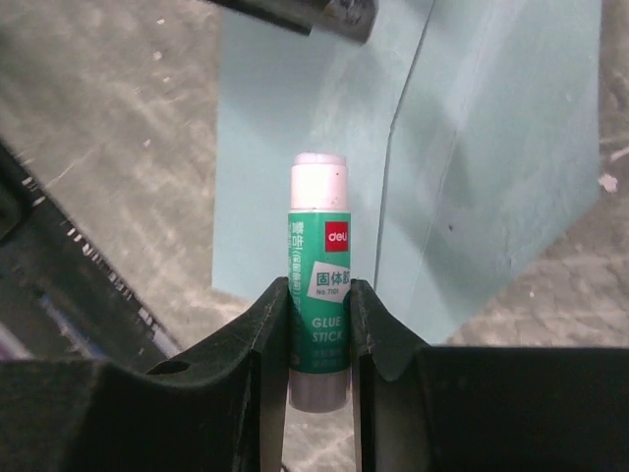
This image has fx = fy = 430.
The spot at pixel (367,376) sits 7 centimetres from the camera.
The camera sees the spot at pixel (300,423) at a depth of 28 centimetres.
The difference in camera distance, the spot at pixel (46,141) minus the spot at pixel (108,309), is -4 centimetres.
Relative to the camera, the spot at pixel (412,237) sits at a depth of 20 centimetres.
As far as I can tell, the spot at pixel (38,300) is 30 centimetres from the camera.
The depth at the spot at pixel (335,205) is 13 centimetres.
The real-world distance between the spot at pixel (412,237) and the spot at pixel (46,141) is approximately 21 centimetres.
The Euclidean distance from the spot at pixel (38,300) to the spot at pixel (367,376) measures 30 centimetres.
